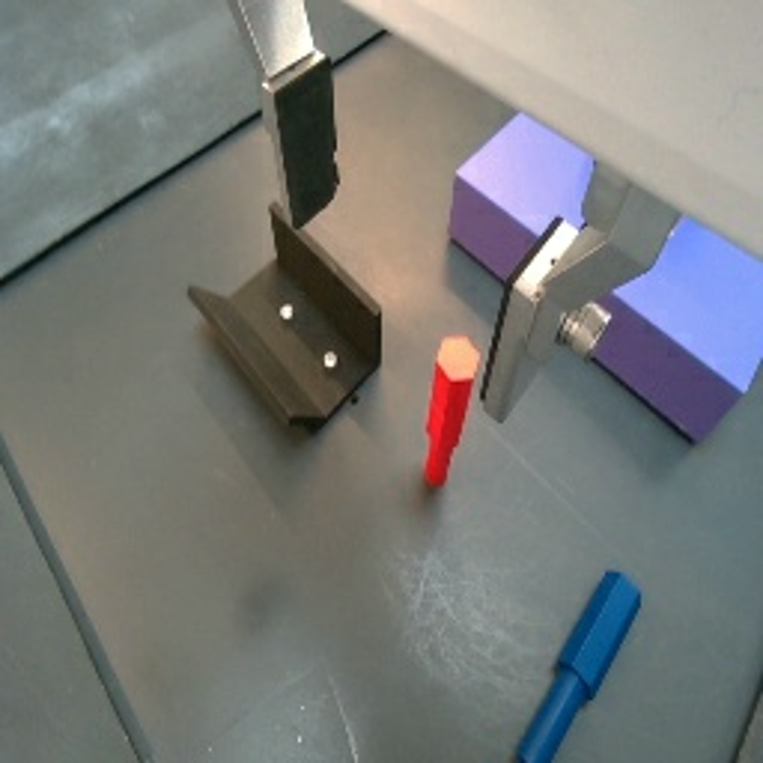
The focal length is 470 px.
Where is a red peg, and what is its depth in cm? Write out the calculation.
Pixel: (445, 409)
Endpoints: (428, 407), (463, 414)
Span in pixels = √((463 − 428)² + (414 − 407)²) = 36 px
Real span ≈ 2.0 cm
Distance = focal length × real span ÷ span in pixels = 470 × 2.0 ÷ 36 = 26.1 cm
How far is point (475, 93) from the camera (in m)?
0.524
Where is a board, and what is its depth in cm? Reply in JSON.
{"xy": [704, 311], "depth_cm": 31.5}
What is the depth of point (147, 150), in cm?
44.0
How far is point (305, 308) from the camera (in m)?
0.375
